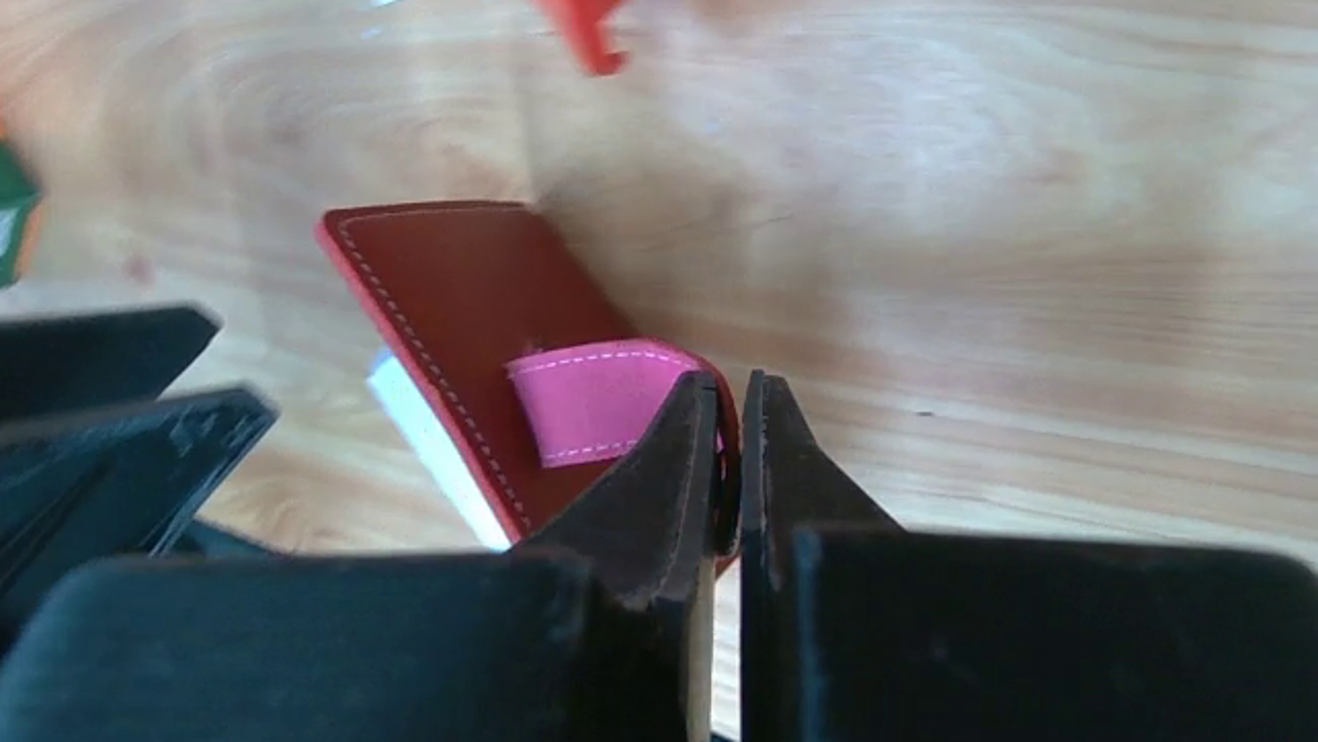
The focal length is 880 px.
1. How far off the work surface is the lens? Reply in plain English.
It's 17.6 cm up.
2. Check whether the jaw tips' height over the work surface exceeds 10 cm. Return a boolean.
False
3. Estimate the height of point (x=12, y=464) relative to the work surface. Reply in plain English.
Its height is 10.9 cm.
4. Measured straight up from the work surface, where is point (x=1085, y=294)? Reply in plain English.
It's 0.0 cm up.
